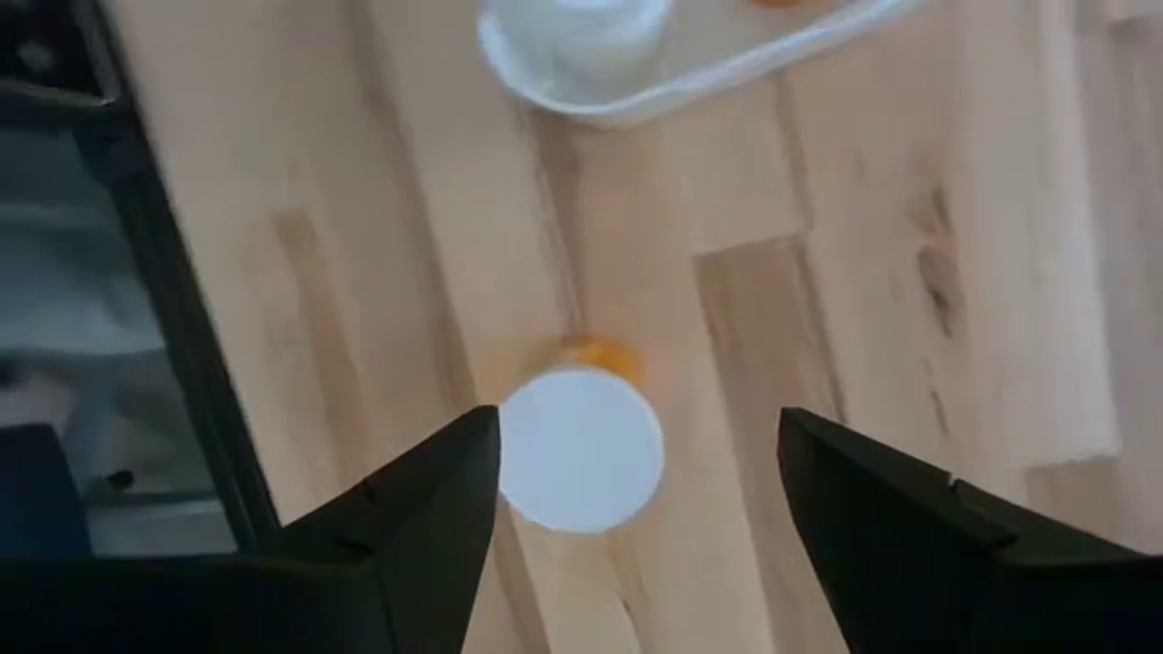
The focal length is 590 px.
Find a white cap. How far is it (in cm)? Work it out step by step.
Position in the image: (584, 456)
Endpoints: (582, 366), (582, 531)
Span in the image = 531 - 366 = 165 px
Physical span ≈ 4.4 cm
Depth = focal length × physical span / span in the image = 590 × 4.4 / 165 = 15.7 cm
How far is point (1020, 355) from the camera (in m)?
0.20
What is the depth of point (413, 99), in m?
0.21
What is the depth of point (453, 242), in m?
0.21
